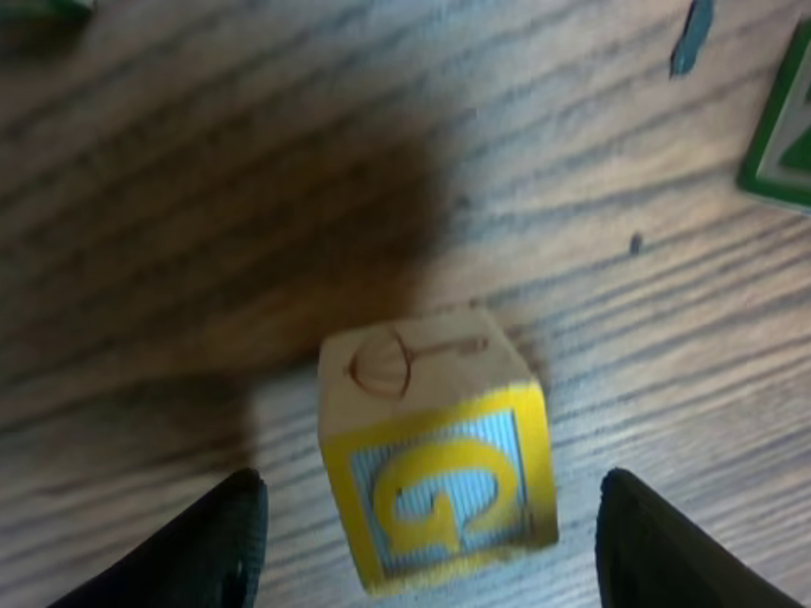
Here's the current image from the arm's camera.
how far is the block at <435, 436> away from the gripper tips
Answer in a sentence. It's 3.0 centimetres.
